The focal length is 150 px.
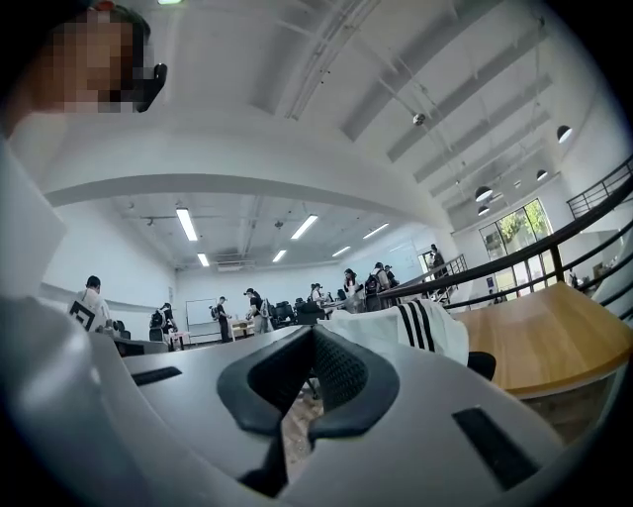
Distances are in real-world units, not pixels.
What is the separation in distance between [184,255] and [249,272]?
268.8 centimetres

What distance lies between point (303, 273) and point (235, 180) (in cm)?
610.4

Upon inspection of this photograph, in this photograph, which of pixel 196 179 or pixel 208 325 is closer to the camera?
pixel 196 179

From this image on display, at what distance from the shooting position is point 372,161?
2.593 meters

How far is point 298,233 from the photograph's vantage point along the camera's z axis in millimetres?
4036

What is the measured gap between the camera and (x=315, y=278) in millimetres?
7147

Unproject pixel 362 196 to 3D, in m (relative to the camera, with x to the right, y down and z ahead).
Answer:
(0.629, -0.720, 1.847)

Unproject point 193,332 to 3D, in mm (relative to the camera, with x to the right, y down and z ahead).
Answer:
(-4668, 3115, 4421)

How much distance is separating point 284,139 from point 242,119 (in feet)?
1.879

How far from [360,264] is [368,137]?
504.0 cm

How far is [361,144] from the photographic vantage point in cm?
268.9

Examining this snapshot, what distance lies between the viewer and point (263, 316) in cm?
287.7

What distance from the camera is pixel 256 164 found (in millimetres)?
1193

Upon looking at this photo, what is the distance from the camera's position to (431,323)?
225 mm

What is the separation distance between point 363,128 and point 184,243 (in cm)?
561.3

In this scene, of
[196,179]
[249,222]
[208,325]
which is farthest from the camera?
[208,325]

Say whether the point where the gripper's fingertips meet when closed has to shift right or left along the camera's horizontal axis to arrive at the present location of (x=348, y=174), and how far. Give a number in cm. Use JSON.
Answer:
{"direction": "right", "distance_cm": 47.5}

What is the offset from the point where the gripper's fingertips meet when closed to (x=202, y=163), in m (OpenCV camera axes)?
(-0.899, -0.761, 0.832)

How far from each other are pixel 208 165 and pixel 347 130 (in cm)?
250.9

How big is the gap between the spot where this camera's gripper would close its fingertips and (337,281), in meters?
7.500

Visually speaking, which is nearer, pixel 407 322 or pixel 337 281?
pixel 407 322

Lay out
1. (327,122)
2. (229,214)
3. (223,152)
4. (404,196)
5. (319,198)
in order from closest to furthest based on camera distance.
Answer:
1. (223,152)
2. (319,198)
3. (327,122)
4. (404,196)
5. (229,214)

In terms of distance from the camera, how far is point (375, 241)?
240.80 inches

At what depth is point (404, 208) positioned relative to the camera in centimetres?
249.4

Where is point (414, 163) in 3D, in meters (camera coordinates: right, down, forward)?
(2.876, -2.509, 3.454)

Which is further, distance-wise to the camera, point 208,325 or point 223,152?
point 208,325

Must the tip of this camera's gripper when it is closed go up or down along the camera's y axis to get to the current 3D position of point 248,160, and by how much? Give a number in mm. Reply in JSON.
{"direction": "up", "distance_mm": 869}
